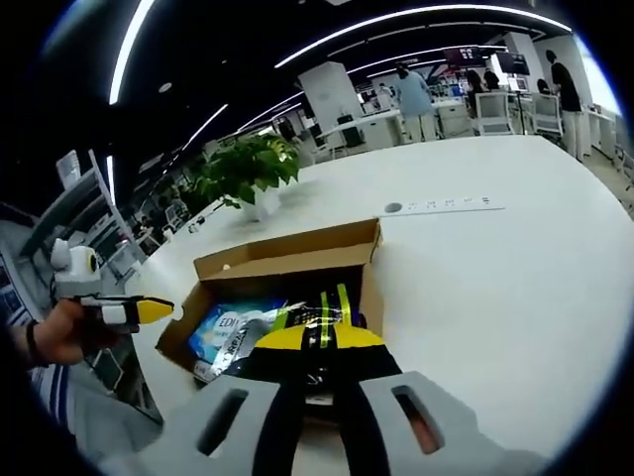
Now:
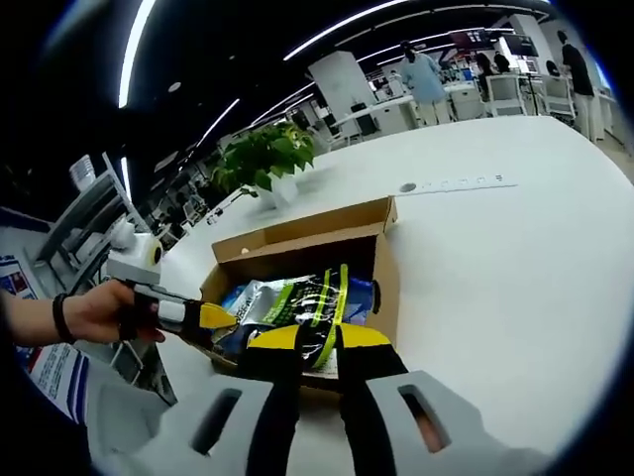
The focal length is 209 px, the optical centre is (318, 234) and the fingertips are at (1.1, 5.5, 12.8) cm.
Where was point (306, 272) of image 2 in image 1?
[292, 292]
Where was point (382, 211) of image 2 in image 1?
[370, 233]
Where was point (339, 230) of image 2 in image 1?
[325, 250]
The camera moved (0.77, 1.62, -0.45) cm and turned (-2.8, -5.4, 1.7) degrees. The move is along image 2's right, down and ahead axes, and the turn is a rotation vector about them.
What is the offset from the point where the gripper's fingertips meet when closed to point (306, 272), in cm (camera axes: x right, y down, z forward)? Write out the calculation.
Same point in image 1: (292, 292)
Lens distortion: too large to triangulate
Depth ~ 27.1 cm
Right of the camera = (x - centre x) * depth / focal length = (306 - 318) * 27.1 / 209 = -1.6 cm
Down from the camera = (y - centre y) * depth / focal length = (272 - 234) * 27.1 / 209 = 4.9 cm
From the fingertips = (right, down, depth) - fingertips = (-1.6, 4.9, 27.1) - (1.1, 5.5, 12.8) = (-2.7, -0.6, 14.3) cm
Between the fingers? no
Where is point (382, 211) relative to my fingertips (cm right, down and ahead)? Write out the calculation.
Same point in image 1: (370, 233)
Lens distortion: small
With the camera's turn undone = (370, 233) rotated by (2.8, 5.4, -1.7) degrees = (391, 221)
Disparity in y = 221 - 211 = 10 px
Pixels from centre = 221 - 234 = -13 px
Depth = (focal length * move down - pixels from centre * move ahead) / disparity = (209 * 1.62 - (-13) * (-0.45)) / 10 = (338.58 - 5.85) / 10 = 332.73 / 10 = 33.3 cm
Right of the camera ~ 10.7 cm
Down from the camera ~ -3.8 cm
From the fingertips = (right, down, depth) - fingertips = (10.7, -3.8, 33.3) - (1.1, 5.5, 12.8) = (9.6, -9.3, 20.5) cm
Between the fingers? no
